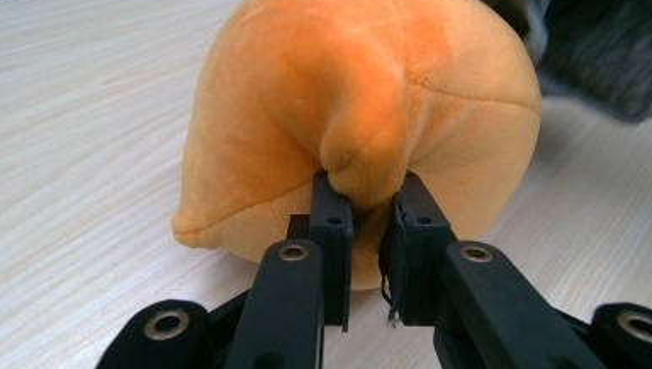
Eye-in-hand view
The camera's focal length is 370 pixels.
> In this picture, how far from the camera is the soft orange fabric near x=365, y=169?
around 9.0 centimeters
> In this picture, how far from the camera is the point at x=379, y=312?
around 15.6 centimeters
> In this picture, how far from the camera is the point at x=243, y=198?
around 11.8 centimeters
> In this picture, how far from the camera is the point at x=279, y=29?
around 9.4 centimeters
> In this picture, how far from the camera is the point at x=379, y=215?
around 9.7 centimeters
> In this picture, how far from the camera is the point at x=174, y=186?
around 19.4 centimeters
